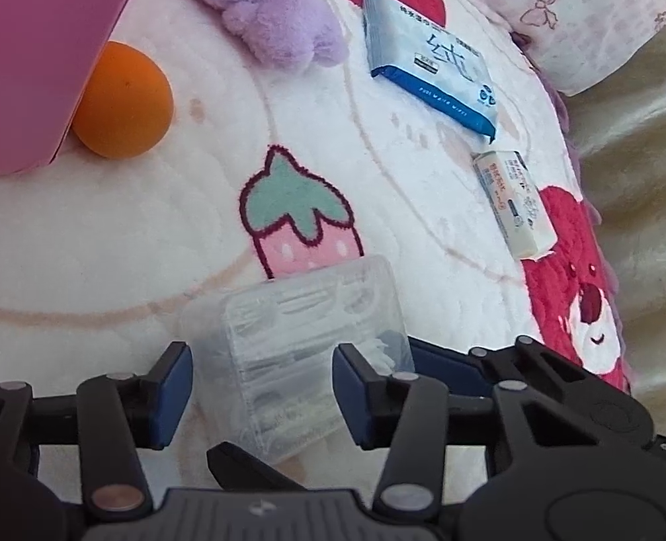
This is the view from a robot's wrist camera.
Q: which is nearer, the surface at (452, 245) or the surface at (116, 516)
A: The surface at (116, 516).
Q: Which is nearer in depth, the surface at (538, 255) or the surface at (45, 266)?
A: The surface at (45, 266).
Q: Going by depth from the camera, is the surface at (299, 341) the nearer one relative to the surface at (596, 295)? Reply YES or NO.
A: YES.
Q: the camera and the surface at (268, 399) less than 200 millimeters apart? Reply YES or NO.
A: YES.
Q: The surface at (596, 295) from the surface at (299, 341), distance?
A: About 351 millimeters.
